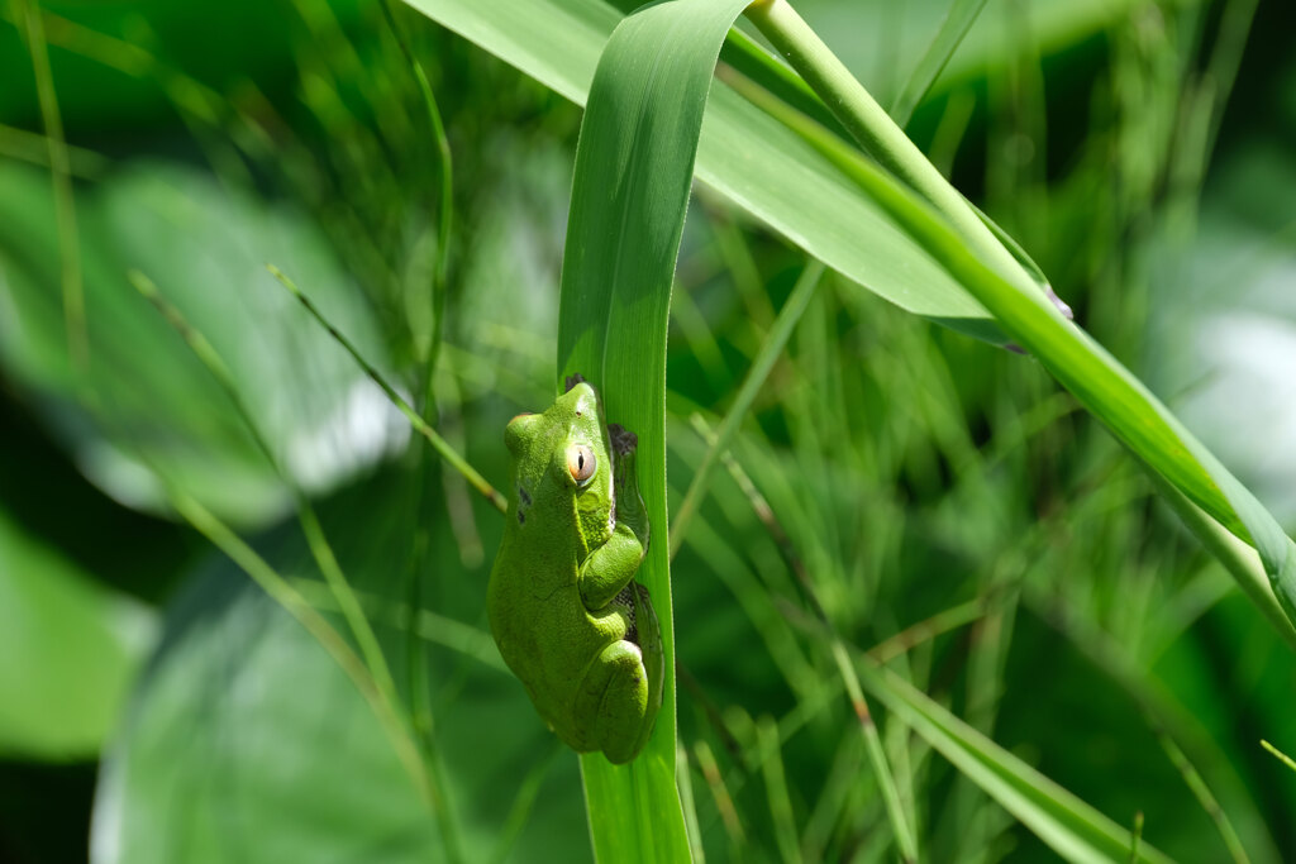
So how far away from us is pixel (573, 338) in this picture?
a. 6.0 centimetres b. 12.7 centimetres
b
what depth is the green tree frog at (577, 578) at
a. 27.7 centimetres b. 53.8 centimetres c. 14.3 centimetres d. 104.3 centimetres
c
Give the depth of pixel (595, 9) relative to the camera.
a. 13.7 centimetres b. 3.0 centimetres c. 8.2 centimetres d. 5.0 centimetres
a
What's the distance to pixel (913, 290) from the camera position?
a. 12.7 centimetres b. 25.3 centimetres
a
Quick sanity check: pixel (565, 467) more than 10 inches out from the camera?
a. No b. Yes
a
